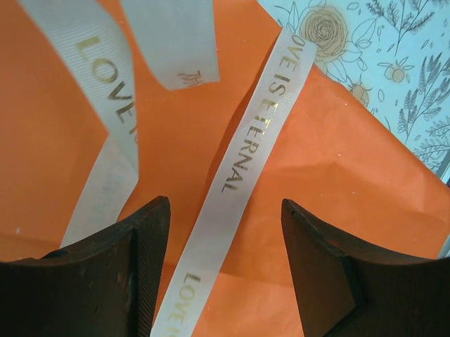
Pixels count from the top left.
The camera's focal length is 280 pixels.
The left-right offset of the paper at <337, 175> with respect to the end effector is 7.3 centimetres right.
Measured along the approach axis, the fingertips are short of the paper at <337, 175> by 2.9 centimetres.
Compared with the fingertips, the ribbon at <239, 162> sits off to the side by 0.9 centimetres right.
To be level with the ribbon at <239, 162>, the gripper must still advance 2.7 centimetres.
